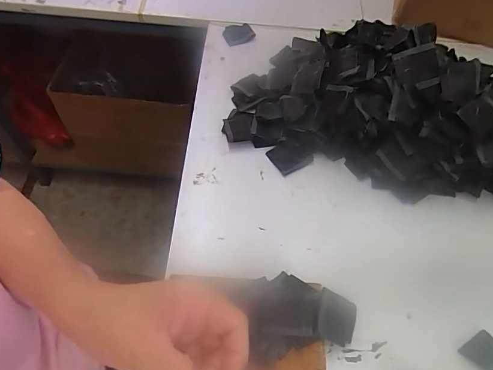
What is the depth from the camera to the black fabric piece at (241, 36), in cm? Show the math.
Opposite edges: (222, 34), (255, 34)
Actual size across the view: about 6.2 cm
Size in pixels = 255 - 222 = 33 px
Focal length: about 360 px
Distance from the camera = focal length * actual size / size in pixels = 360 * 6.2 / 33 = 67.6 cm
